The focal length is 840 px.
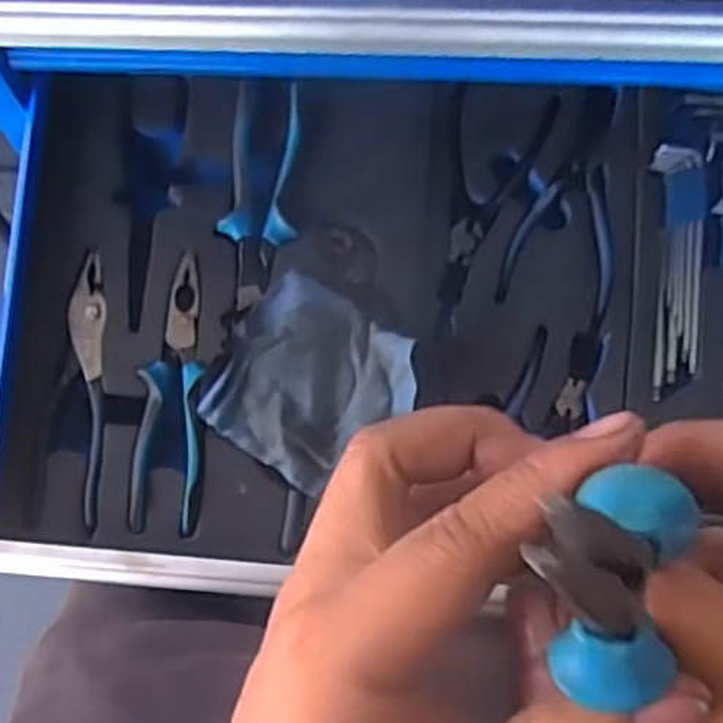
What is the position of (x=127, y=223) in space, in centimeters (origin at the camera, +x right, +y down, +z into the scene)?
(-17.5, -10.1, 63.2)

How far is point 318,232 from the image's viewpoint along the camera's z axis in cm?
63.5

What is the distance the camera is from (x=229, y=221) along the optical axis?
0.632m

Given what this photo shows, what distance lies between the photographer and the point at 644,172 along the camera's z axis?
65.6cm

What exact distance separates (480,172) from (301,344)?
0.180m

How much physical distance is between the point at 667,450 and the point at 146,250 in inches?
19.46

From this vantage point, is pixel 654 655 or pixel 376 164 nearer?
pixel 654 655

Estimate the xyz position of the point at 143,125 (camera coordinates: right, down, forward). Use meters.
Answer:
(-0.165, -0.174, 0.651)

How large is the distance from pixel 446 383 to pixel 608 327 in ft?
0.385

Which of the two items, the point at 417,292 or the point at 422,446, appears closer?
the point at 422,446

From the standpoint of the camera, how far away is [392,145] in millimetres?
651

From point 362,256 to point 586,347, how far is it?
0.557ft

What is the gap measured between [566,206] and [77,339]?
364 mm

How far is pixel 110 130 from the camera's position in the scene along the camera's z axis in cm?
64.5

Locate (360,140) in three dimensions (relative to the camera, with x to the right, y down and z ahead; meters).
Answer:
(-0.005, -0.155, 0.651)

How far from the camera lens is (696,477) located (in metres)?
0.197

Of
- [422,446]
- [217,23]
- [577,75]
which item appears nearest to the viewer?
[422,446]

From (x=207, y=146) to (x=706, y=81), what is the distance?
361 mm

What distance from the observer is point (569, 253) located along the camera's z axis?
64.0 centimetres

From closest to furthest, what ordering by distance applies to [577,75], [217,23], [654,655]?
[654,655] < [217,23] < [577,75]

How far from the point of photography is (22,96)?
634 mm

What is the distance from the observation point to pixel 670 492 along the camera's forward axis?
177mm

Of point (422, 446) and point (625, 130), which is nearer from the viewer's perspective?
point (422, 446)
